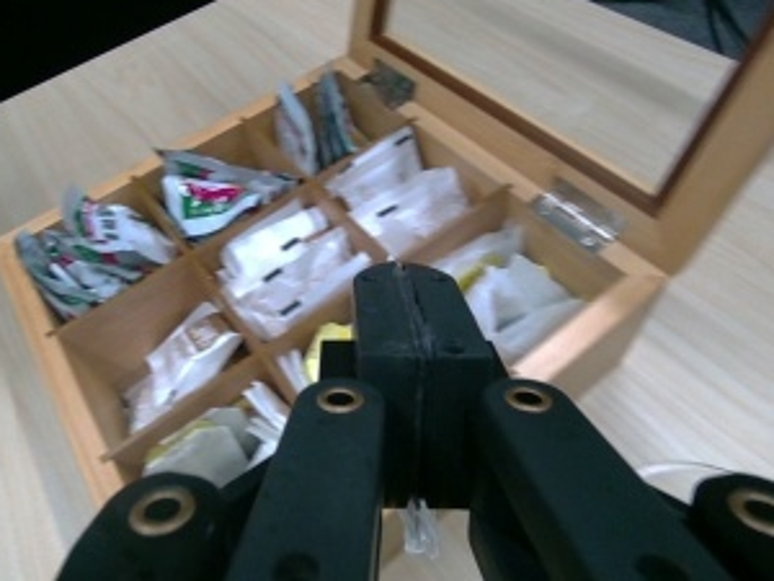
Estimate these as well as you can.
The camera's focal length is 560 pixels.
> How much does the hinge located at (592, 225) measure along its longest side?
A. 64 millimetres
B. 38 millimetres
B.
> What does the hinge located at (592, 225) measure across?
19 millimetres.
> Range to the hinge located at (592, 225)?
A. 119 millimetres
B. 248 millimetres
B.
